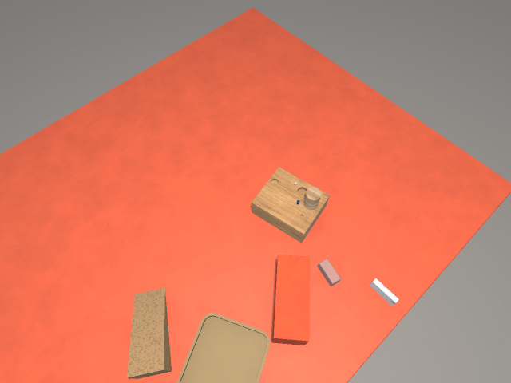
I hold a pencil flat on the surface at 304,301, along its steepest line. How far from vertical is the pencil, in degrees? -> About 89 deg.
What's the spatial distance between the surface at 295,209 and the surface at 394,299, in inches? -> About 11 in.
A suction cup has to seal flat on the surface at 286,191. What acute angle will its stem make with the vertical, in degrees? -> About 0 deg.
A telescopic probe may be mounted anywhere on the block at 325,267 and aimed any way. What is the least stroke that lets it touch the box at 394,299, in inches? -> About 3 in.
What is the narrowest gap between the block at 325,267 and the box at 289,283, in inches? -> About 1 in.
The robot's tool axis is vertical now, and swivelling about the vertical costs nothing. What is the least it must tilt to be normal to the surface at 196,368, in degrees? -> About 0 deg.
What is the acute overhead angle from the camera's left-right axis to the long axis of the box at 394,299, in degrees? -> About 47 deg.
